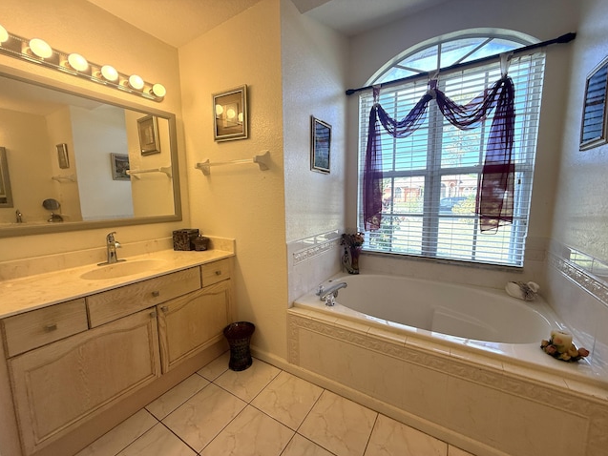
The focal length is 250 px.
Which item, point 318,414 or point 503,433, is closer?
point 503,433

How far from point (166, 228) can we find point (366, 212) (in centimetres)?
172

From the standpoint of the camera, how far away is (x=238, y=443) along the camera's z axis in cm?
125

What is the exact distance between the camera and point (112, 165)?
5.48 feet

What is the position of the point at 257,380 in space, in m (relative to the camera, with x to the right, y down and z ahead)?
(-0.32, 1.03, 1.68)

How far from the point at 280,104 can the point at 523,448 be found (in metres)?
2.14

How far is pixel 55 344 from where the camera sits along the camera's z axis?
1063 millimetres

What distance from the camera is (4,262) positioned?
1270mm

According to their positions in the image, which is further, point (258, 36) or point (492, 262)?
point (492, 262)

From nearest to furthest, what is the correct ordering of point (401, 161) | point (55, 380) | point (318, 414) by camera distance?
point (55, 380), point (318, 414), point (401, 161)

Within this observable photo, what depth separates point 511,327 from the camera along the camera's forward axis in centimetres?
170

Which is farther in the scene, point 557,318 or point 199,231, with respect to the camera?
point 199,231

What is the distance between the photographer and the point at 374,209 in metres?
2.27

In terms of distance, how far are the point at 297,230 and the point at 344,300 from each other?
0.80 metres

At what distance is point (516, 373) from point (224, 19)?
2.61m

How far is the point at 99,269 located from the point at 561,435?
8.00 ft

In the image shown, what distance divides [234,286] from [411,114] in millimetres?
1981

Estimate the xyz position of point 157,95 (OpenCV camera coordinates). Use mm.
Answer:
(-1098, -993, 1857)

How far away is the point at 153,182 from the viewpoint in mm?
1903

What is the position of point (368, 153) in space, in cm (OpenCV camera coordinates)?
(59, -68, 225)

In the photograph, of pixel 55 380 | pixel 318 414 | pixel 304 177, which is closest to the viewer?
pixel 55 380

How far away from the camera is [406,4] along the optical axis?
72.9 inches

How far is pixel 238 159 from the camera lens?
177cm
